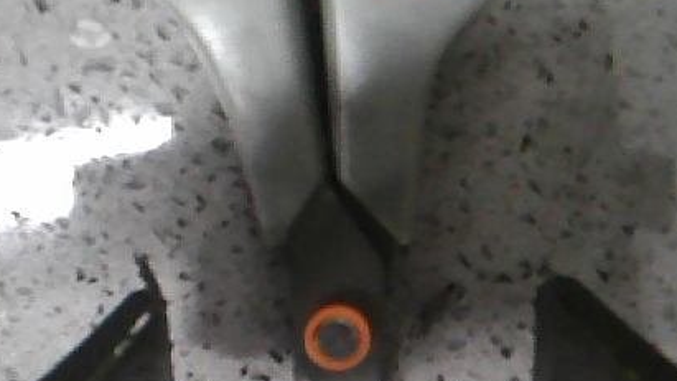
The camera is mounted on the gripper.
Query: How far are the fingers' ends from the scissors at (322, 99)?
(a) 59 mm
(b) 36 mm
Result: b
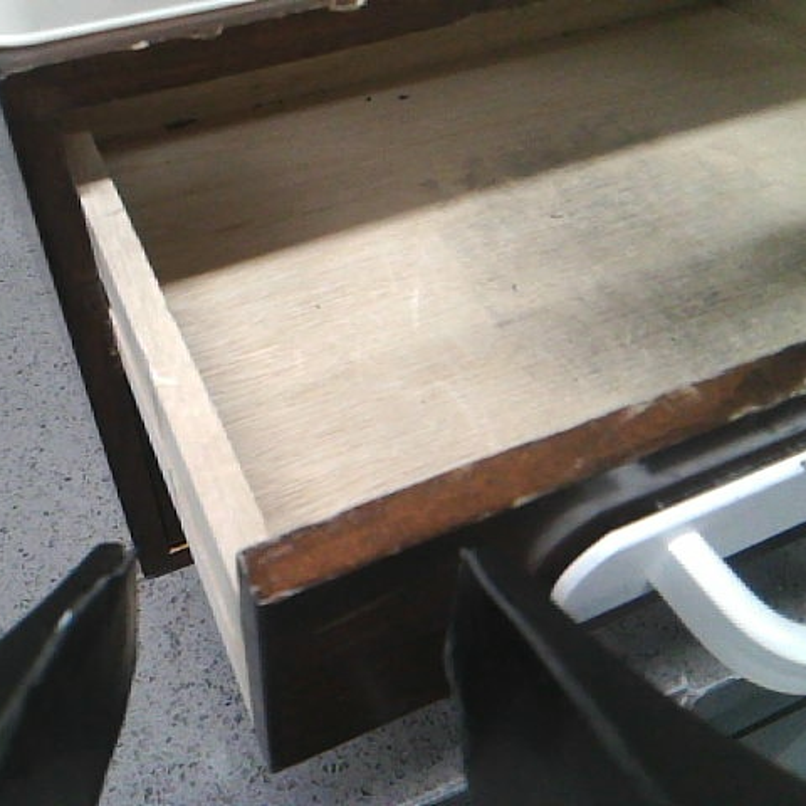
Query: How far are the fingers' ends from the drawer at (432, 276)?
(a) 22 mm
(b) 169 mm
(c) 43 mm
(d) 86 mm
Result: b
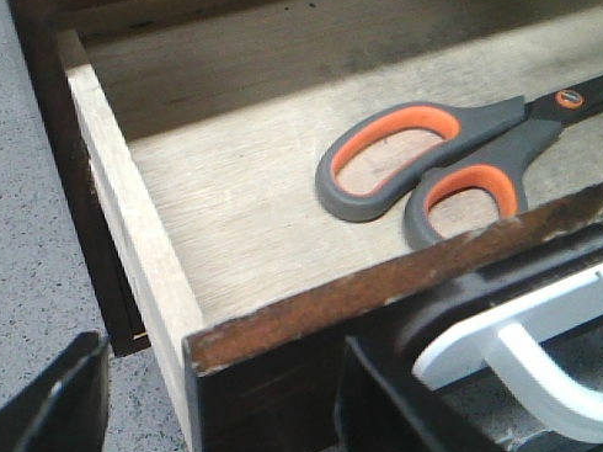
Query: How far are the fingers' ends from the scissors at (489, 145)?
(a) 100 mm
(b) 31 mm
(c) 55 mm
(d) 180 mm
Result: d
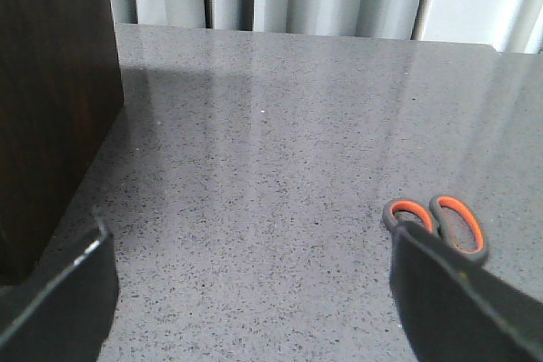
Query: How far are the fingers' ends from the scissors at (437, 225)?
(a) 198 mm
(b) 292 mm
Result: b
